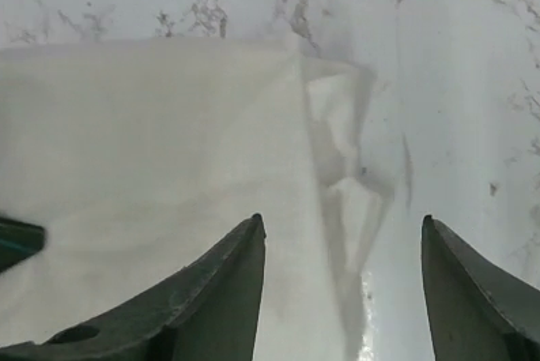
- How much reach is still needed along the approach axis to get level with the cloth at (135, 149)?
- ~111 millimeters
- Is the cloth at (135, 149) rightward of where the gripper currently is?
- nope
